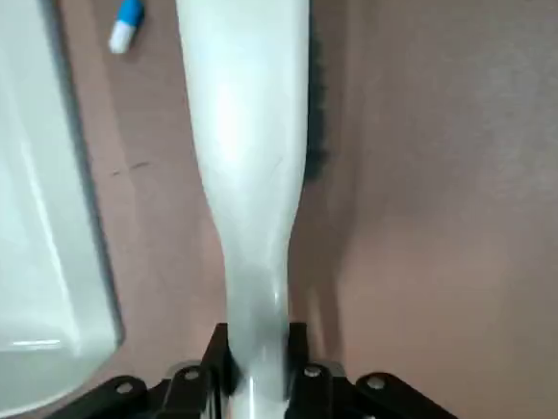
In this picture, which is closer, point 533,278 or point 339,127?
point 339,127

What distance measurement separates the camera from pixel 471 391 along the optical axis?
0.749 feet

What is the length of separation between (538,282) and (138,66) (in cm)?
23.5

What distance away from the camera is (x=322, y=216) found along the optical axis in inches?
7.26

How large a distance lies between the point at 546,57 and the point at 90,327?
25.9cm

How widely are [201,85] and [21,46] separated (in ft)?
0.299

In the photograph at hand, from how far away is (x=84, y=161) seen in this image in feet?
0.549

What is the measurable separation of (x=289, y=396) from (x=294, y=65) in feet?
0.372

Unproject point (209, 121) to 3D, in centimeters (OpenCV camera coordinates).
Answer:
(-2.2, -2.8, 11.9)

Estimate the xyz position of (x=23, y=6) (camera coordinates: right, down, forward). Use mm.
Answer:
(-100, -79, 146)

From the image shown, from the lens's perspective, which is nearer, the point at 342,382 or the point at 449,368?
the point at 342,382

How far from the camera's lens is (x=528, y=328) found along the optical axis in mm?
217

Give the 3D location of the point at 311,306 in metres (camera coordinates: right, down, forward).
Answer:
(0.017, 0.052, 0.201)

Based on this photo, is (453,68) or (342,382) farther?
(453,68)

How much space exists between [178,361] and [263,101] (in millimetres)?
157

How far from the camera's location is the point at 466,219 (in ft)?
0.625

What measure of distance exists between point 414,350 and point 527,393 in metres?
0.088

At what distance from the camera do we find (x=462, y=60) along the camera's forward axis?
165 mm

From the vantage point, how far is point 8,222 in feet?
0.566

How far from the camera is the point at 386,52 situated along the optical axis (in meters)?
0.162

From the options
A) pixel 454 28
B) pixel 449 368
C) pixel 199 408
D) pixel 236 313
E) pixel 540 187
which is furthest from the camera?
pixel 449 368

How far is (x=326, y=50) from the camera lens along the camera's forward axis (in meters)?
0.160

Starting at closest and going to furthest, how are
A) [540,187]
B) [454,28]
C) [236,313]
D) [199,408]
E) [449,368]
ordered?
[199,408]
[236,313]
[454,28]
[540,187]
[449,368]
